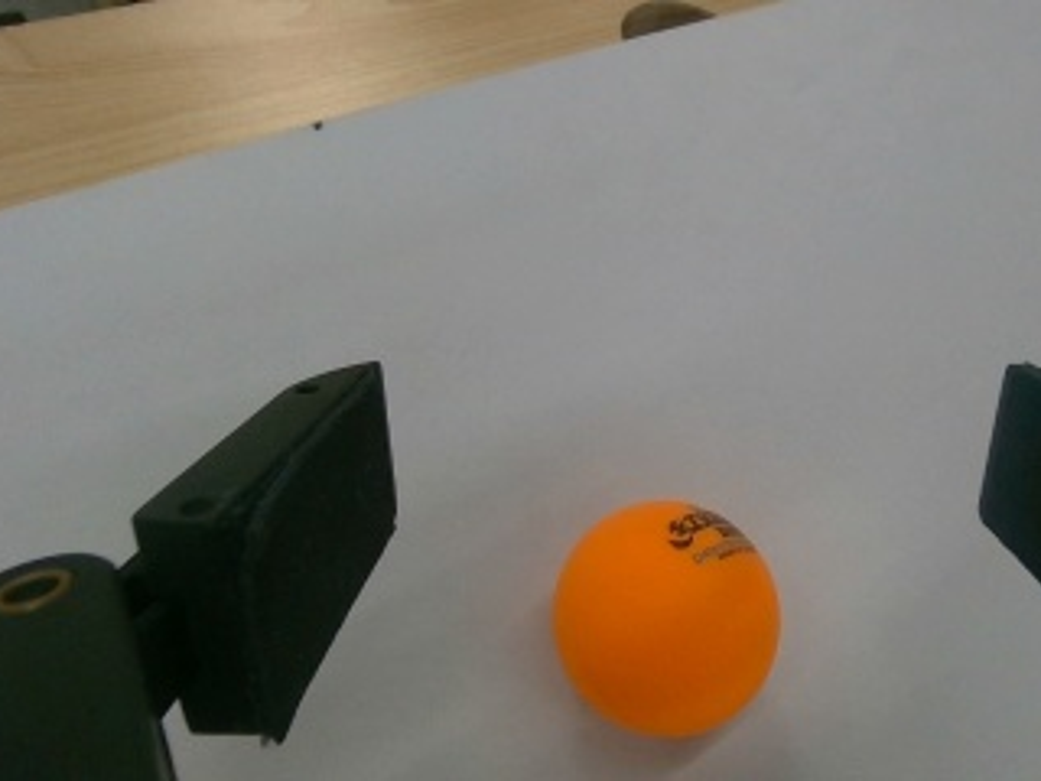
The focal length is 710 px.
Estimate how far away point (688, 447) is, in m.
0.168
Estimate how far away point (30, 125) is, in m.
0.209
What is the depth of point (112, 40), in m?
0.231
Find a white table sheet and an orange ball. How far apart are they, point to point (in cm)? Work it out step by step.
White table sheet: at (772, 229), depth: about 20.8 cm
Orange ball: at (668, 616), depth: about 11.2 cm
Offset in the image plane: about 9.1 cm
Depth offset = 20.8 - 11.2 = 9.6 cm
Straight-line distance = sqrt(offset in the image plane^2 + depth offset^2) = sqrt(9.1^2 + 9.6^2) = 13.2 cm
